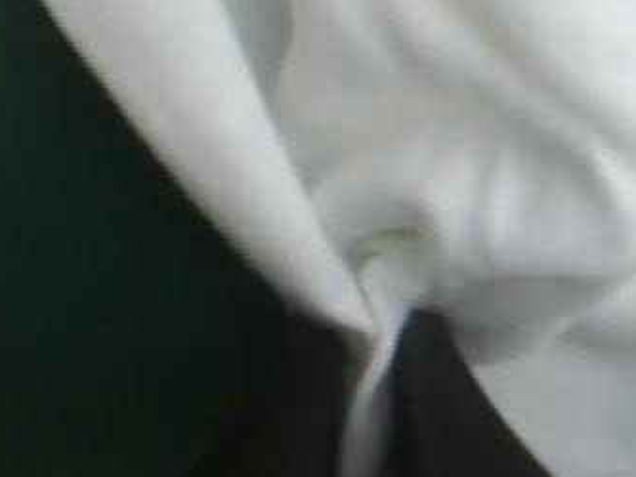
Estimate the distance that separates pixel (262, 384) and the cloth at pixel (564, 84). About 4.5 centimeters.
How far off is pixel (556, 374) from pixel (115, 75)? About 6.7 centimeters.
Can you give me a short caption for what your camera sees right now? A white cloth is bunched up at the gripper's dark fingertips against a dark background.
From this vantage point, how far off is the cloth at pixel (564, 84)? About 9.9 centimeters.
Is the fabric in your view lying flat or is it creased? Creased and bunched up
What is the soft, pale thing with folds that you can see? It is a piece of white cloth.
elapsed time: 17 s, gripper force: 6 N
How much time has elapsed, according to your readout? The elapsed time is 17 seconds.
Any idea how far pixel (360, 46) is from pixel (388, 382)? About 3.7 centimeters.
